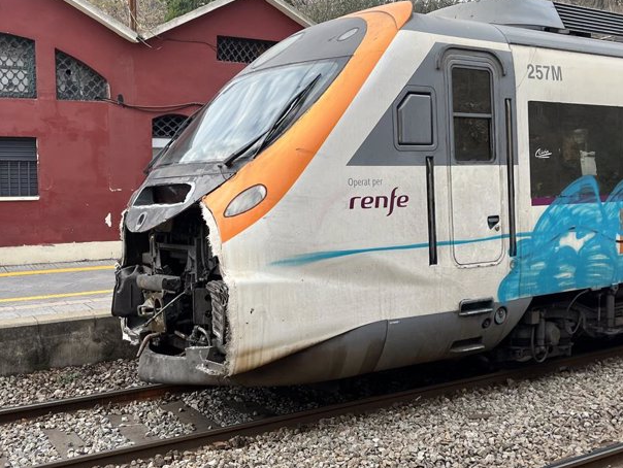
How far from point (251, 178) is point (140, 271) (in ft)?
5.28

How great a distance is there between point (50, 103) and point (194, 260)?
9.77 metres

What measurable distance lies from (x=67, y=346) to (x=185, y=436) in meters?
2.84

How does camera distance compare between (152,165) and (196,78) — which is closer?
(152,165)

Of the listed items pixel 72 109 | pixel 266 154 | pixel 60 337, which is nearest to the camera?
pixel 266 154

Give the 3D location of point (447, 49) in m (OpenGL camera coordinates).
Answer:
(1.06, 1.44, -5.78)

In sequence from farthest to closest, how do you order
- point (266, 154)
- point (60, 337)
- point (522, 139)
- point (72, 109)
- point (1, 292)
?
1. point (72, 109)
2. point (1, 292)
3. point (60, 337)
4. point (522, 139)
5. point (266, 154)

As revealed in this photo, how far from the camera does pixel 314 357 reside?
207 inches

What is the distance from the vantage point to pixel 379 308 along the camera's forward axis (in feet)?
17.9

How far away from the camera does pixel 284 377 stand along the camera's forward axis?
529cm

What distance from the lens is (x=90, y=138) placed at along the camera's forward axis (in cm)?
1443

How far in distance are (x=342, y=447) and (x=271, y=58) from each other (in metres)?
3.28

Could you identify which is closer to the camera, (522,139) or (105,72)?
(522,139)

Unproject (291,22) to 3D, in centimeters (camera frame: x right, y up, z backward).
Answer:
(-44, 463, -1616)

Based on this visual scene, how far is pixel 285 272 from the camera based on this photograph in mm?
5038

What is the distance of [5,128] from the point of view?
1359 cm

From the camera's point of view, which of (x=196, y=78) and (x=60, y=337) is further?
(x=196, y=78)

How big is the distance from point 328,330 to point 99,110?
10676 mm

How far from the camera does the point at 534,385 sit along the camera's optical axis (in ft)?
22.5

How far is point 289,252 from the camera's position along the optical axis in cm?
505

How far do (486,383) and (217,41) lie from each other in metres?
11.0

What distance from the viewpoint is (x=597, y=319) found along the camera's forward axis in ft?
23.6

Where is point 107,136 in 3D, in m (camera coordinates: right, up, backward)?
(-4.03, 1.93, -14.58)
